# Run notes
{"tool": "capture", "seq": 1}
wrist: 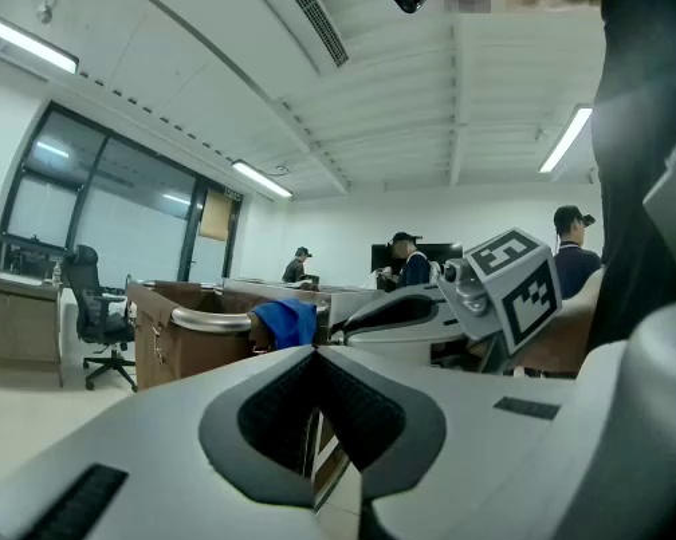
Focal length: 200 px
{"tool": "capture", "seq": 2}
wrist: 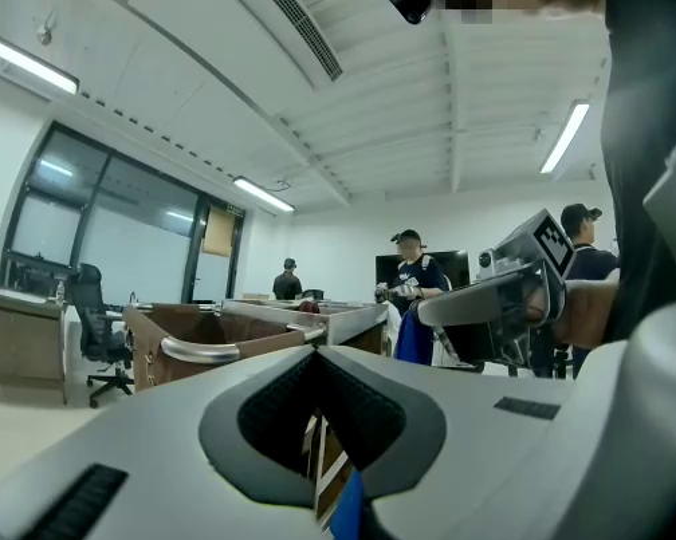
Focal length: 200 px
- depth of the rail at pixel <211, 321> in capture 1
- 0.24 meters
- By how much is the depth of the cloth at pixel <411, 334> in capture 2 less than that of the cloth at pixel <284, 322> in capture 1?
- 0.11 meters
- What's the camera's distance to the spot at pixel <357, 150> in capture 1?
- 2.67 meters
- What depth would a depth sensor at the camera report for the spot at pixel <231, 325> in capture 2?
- 0.55 meters
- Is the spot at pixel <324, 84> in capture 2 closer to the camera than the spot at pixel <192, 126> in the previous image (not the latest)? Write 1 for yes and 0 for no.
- 1
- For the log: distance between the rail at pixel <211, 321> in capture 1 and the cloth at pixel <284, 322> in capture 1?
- 0.10 meters
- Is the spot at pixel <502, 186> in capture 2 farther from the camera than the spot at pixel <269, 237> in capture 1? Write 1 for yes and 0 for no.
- 0
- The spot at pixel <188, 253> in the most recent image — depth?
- 2.87 meters
